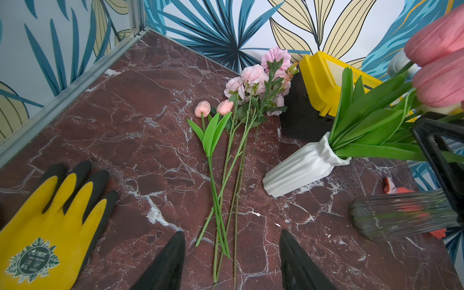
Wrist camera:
(1) Horizontally speaking, is the yellow-and-black glove between the white ribbed vase and the left edge of the image?
Solution: Yes.
(2) Turn this photo 90° to the right: does the white ribbed vase end up above or below the yellow-and-black glove?
Solution: Below.
